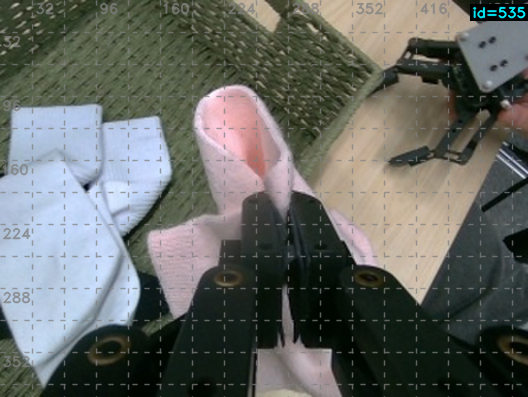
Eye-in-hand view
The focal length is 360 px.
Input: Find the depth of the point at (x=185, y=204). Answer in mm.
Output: I'd estimate 308 mm.
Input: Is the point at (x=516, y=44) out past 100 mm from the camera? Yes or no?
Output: yes
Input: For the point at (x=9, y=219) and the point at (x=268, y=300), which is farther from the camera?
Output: It would be the point at (x=9, y=219).
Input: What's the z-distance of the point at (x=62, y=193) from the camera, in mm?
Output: I'd say 254 mm.
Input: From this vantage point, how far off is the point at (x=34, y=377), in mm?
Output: The depth is 244 mm.
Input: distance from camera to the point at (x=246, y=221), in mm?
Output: Depth: 94 mm.
